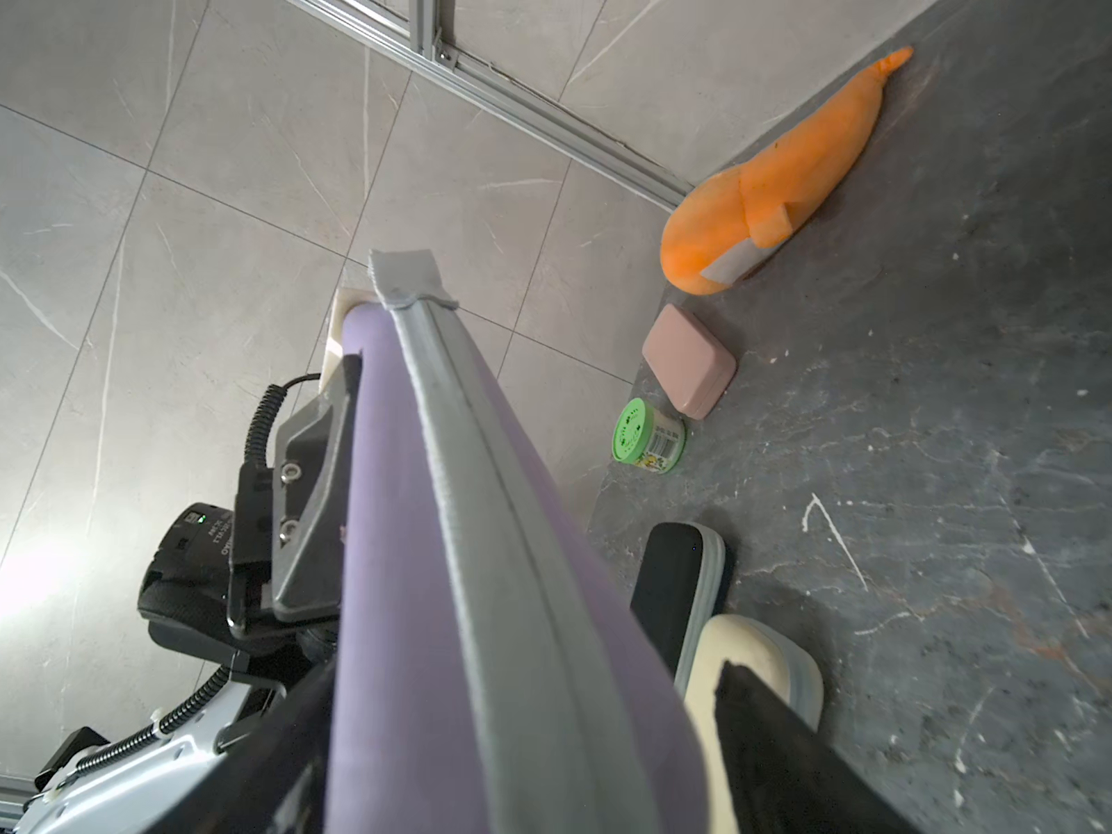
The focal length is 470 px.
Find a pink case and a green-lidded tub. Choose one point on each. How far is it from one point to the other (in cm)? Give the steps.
Pink case: at (689, 361), depth ≈ 48.0 cm
Green-lidded tub: at (646, 438), depth ≈ 47.7 cm
Difference in the image plane ≈ 8.6 cm
Depth difference = 48.0 - 47.7 = 0.3 cm
Distance = sqrt(difference in the image plane^2 + depth difference^2) = sqrt(8.6^2 + 0.3^2) = 8.6 cm
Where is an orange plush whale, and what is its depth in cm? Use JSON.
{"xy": [762, 202], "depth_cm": 39.2}
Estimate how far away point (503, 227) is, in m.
0.70
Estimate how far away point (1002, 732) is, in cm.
19.6
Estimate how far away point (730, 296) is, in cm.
49.7
